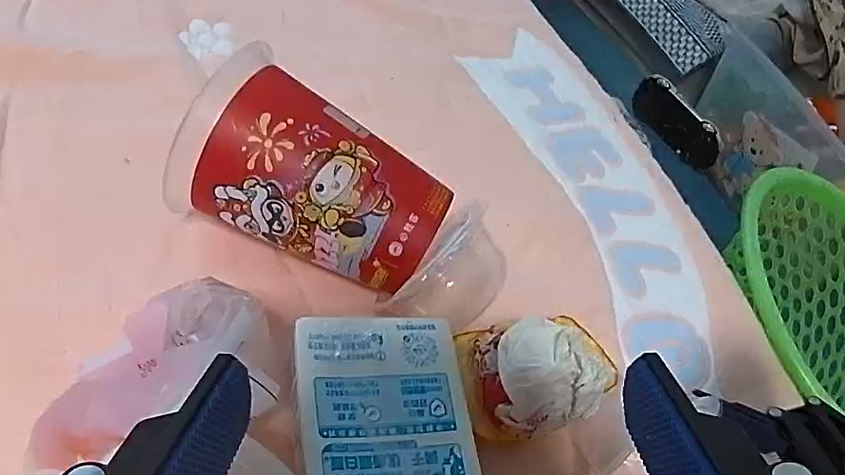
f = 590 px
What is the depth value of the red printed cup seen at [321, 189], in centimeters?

About 23 centimeters.

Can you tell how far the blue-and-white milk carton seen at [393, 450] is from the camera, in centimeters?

The blue-and-white milk carton seen at [393, 450] sits about 19 centimeters away.

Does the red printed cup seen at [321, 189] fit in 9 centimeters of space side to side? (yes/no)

Yes.

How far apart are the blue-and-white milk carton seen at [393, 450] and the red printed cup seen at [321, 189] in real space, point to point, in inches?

Roughly 4 inches.

